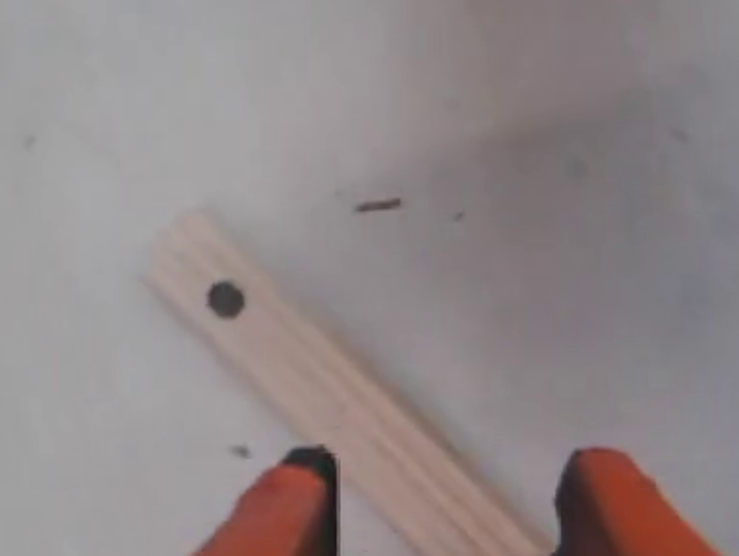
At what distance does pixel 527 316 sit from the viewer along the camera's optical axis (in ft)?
0.573

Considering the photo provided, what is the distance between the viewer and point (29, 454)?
210 millimetres

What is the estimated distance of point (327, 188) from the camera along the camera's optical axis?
18.6 centimetres

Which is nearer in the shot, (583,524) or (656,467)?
(583,524)

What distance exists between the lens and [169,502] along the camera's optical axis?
20.0 centimetres

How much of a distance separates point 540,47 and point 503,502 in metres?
0.085

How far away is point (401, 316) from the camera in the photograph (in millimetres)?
182

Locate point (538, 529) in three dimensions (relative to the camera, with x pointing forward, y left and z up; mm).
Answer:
(177, -32, -47)

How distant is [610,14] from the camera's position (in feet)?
0.545

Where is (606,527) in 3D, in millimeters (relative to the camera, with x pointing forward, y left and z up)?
(95, -24, -25)

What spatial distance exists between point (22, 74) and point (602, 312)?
12.8 centimetres

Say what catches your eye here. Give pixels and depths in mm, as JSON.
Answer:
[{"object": "loose stick", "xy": [354, 423], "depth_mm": 186}]

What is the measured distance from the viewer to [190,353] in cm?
19.7

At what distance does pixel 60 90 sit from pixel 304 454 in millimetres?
120

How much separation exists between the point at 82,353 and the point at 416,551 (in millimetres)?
80

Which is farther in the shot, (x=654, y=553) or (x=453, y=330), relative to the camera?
(x=453, y=330)

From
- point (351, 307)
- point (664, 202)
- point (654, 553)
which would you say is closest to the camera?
point (654, 553)

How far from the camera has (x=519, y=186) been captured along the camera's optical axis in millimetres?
174
